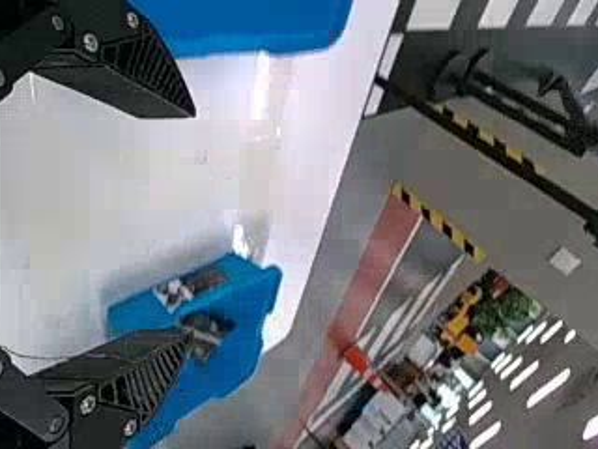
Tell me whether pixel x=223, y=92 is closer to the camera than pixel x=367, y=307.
yep
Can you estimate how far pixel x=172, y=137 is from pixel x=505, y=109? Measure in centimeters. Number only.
223
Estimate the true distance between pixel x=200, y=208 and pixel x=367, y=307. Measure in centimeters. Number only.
428
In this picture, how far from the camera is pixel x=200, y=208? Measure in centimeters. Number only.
50
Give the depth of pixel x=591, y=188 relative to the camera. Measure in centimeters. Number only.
210
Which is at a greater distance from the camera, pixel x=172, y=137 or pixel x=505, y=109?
pixel x=505, y=109
